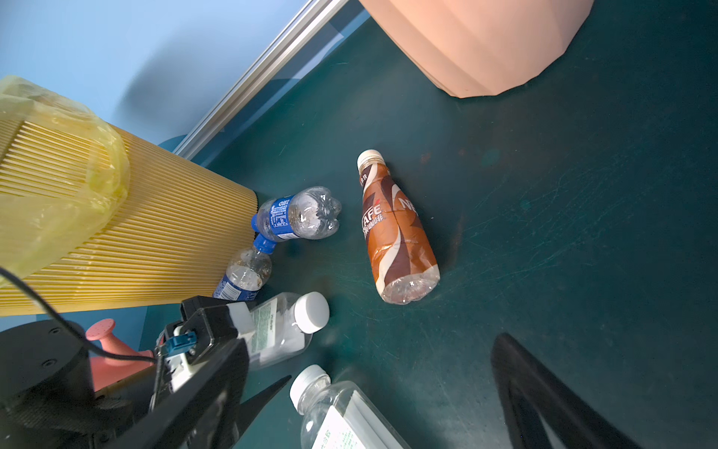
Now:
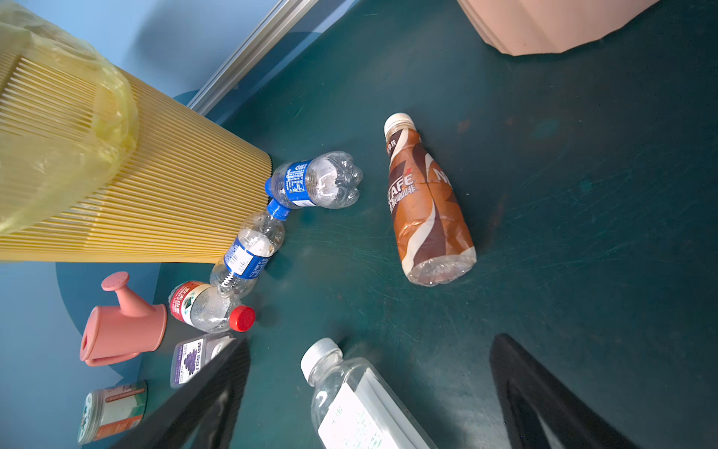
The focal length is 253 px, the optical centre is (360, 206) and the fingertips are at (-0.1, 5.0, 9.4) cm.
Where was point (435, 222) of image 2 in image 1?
[401, 245]
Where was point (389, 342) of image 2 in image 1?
[373, 362]
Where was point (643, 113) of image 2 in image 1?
[561, 142]
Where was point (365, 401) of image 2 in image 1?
[353, 423]
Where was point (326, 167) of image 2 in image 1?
[306, 201]
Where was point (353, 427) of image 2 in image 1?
[341, 447]
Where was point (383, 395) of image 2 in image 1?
[368, 415]
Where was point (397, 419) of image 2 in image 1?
[382, 436]
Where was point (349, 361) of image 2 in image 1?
[336, 385]
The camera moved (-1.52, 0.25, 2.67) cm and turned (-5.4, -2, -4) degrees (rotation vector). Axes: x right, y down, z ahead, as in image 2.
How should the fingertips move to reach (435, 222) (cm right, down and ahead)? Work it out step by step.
Same point in image 1: (401, 245)
Lens distortion: small
Corrected for the turn = (401, 245) rotated by (5.4, 2, 4) degrees = (408, 224)
Disparity in x = 408 - 435 = -27 px
Pixels from centre = 408 - 360 = 48 px
Depth = (focal length * move right - pixels from centre * move ahead) / disparity = (253 * (-1.52) - 48 * 2.67) / (-27) = (-384.56 - 128.16) / (-27) = -512.72 / (-27) = 19.0 cm
Right of the camera = (x - centre x) * depth / focal length = (435 - 360) * 19.0 / 253 = 5.6 cm
Down from the camera = (y - centre y) * depth / focal length = (222 - 206) * 19.0 / 253 = 1.2 cm
From the fingertips = (right, down, depth) - fingertips = (5.6, 1.2, 19.0) - (-0.1, 5.0, 9.4) = (5.7, -3.8, 9.6) cm
Would closing now pinch that exact spot? no
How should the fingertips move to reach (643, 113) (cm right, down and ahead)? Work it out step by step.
Same point in image 1: (561, 142)
Lens distortion: small
Corrected for the turn = (561, 142) rotated by (5.4, 2, 4) degrees = (587, 129)
Disparity in x = 587 - 643 = -56 px
Pixels from centre = 587 - 360 = 227 px
Depth = (focal length * move right - pixels from centre * move ahead) / disparity = (253 * (-1.52) - 227 * 2.67) / (-56) = (-384.56 - 606.09) / (-56) = -990.65 / (-56) = 17.7 cm
Right of the camera ≈ 19.8 cm
Down from the camera ≈ -6.0 cm
From the fingertips = (right, down, depth) - fingertips = (19.8, -6.0, 17.7) - (-0.1, 5.0, 9.4) = (19.9, -11.0, 8.3) cm
Would closing now pinch that exact spot? no
